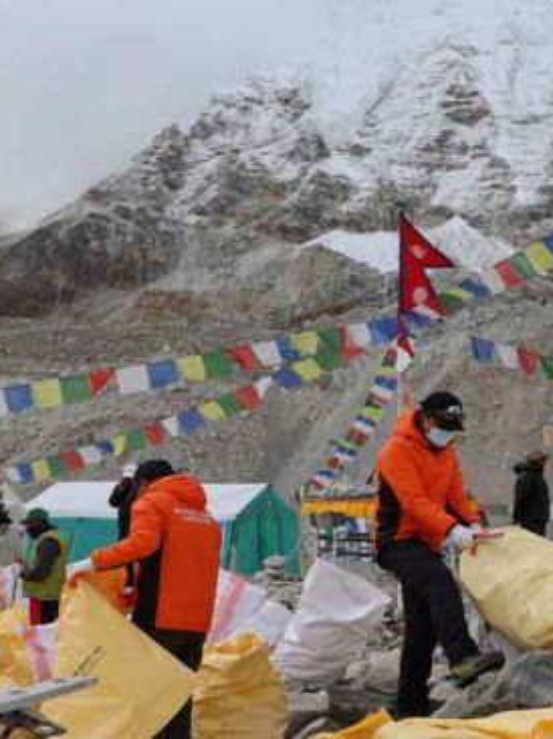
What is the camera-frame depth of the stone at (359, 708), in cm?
604.1
